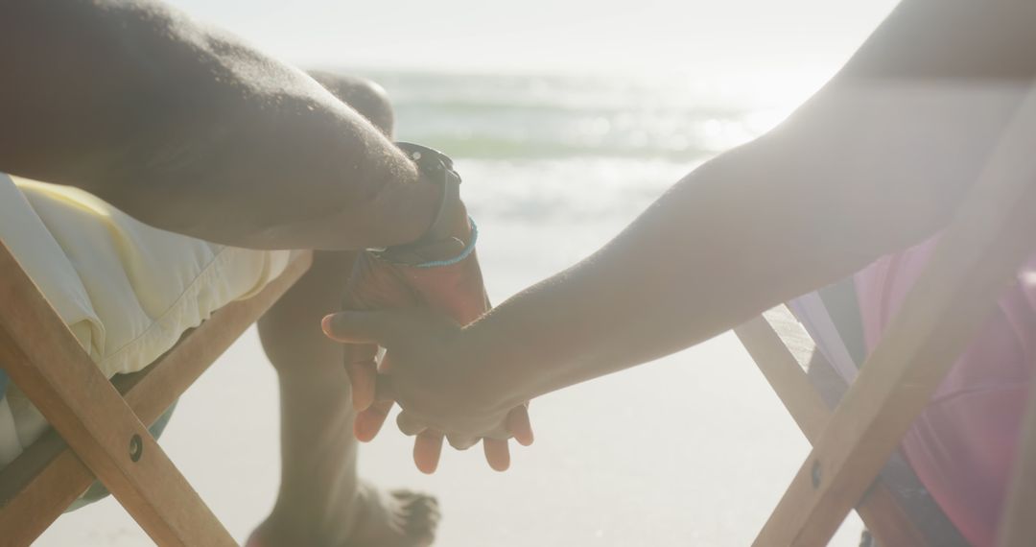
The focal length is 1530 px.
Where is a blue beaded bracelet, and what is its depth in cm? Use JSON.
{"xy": [458, 257], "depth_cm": 92.3}
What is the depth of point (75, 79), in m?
0.701
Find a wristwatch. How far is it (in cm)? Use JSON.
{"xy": [443, 217], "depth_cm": 91.7}
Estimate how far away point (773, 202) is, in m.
0.710
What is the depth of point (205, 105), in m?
0.741
